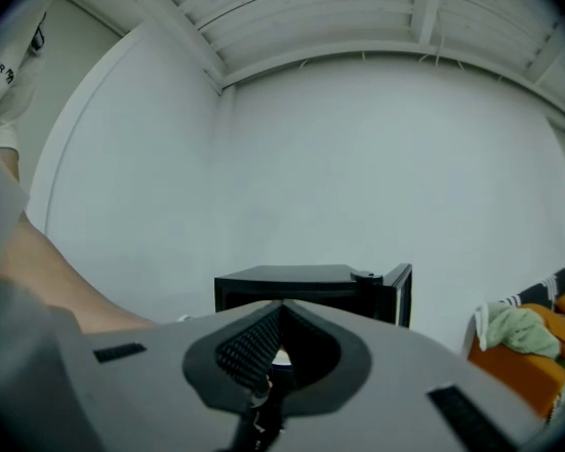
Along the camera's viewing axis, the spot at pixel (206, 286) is 1.030 m out.
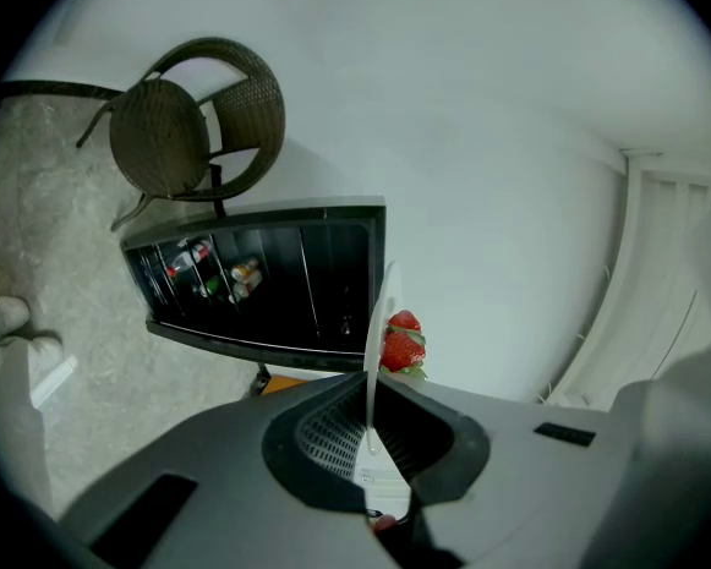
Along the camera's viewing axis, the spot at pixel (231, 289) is 0.690 m out.
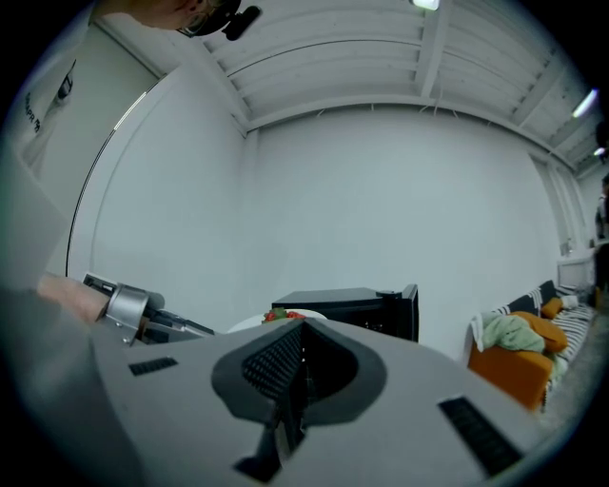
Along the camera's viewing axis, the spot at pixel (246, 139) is 1.319 m out.
